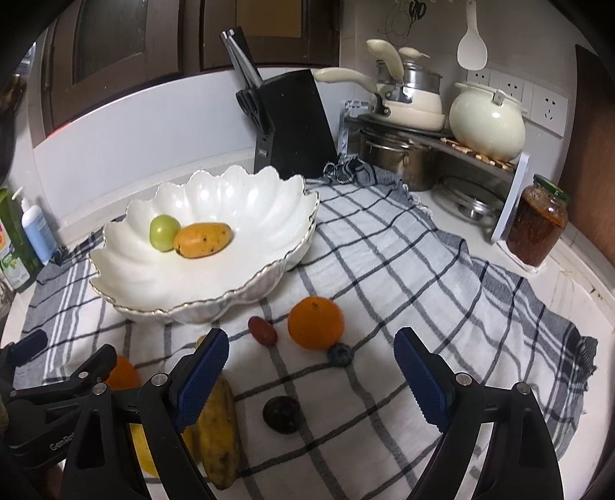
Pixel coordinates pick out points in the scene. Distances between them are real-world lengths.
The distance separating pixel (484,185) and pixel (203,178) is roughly 582mm.
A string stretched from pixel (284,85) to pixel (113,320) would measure 427mm.
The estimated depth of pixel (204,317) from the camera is 166mm.
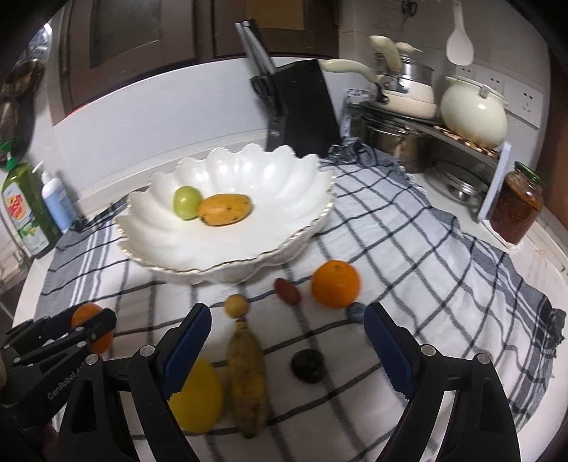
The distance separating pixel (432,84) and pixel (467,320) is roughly 533mm.
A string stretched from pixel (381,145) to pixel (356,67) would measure 185mm.
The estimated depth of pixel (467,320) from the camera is 173mm.
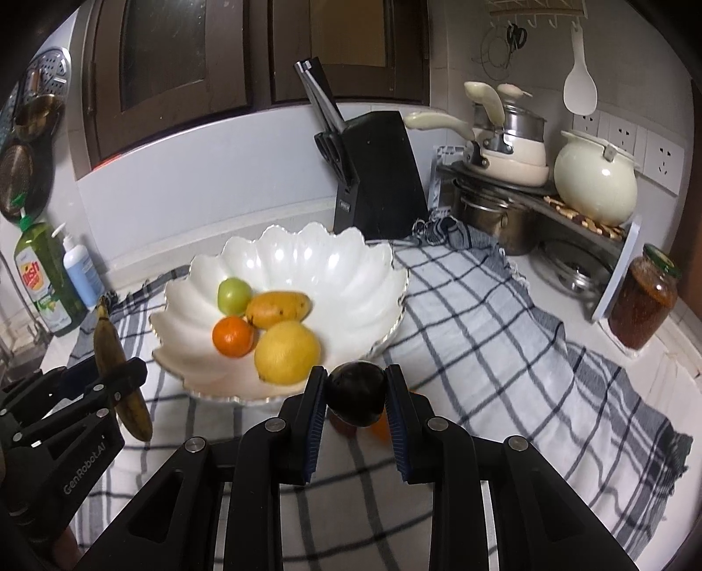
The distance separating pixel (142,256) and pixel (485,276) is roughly 620mm.
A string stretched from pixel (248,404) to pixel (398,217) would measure 388mm.
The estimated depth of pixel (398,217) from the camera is 451mm.
